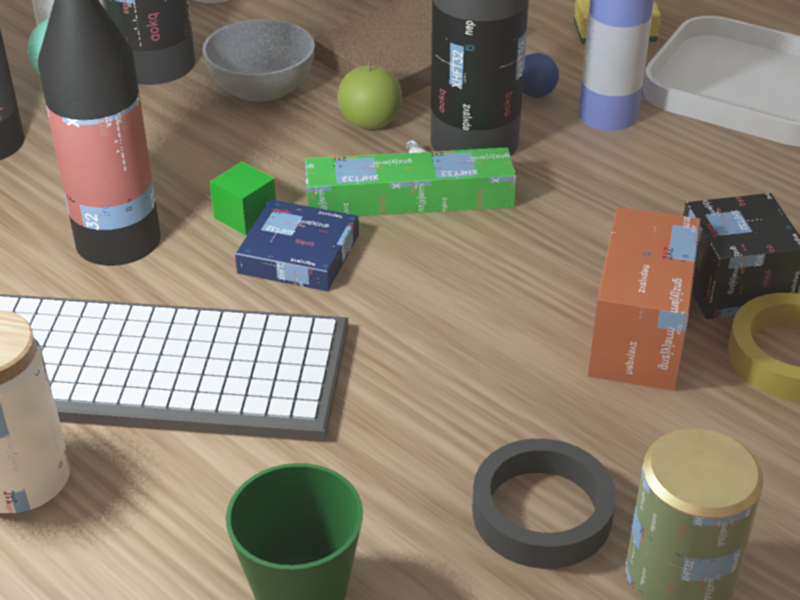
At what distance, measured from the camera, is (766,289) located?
107.8cm

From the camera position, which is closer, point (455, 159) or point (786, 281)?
point (786, 281)

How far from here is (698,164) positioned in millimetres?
1262

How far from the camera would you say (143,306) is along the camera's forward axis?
3.550ft

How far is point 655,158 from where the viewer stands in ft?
4.165

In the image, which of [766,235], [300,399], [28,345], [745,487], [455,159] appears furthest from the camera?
[455,159]

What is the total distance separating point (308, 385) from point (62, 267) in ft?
0.918

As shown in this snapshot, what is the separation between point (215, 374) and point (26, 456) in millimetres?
172

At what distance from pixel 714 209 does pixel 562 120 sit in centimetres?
26.8

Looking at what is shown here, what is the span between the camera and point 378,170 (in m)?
1.191

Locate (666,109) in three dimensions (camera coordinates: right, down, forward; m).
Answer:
(0.272, -0.194, 1.334)

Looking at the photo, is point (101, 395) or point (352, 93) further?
point (352, 93)

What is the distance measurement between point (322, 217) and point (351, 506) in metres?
0.376

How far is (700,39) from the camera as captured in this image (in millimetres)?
1440

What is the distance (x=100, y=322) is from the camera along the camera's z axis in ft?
3.493

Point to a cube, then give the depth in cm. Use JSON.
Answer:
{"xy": [241, 196], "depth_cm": 115.4}

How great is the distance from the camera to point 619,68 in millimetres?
1261

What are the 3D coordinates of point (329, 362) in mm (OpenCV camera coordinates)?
(-56, 49, 1030)
